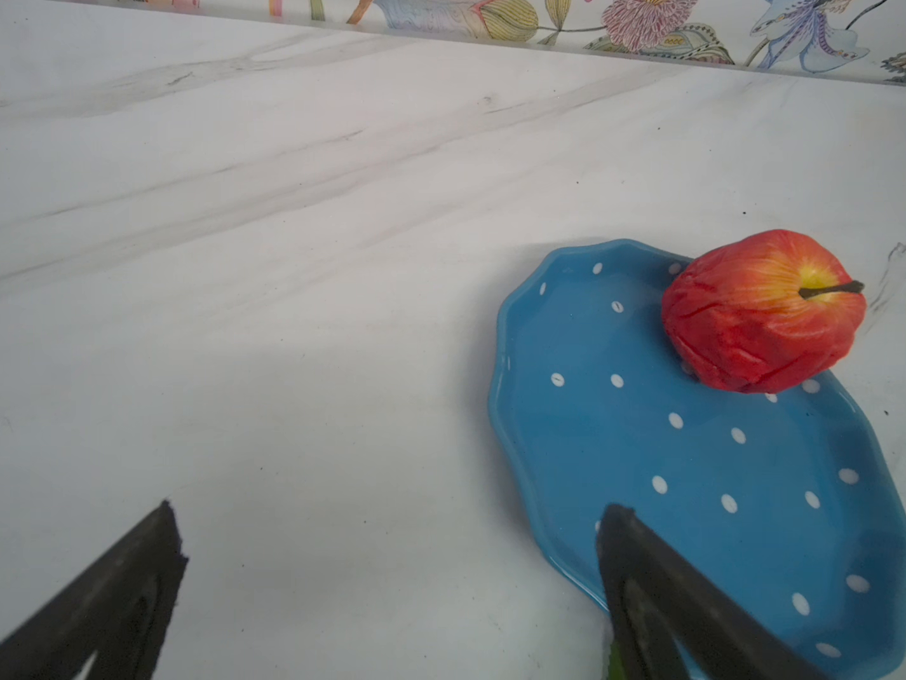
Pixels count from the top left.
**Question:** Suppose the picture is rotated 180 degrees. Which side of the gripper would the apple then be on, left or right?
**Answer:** Left

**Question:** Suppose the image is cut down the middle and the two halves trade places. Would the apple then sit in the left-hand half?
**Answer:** Yes

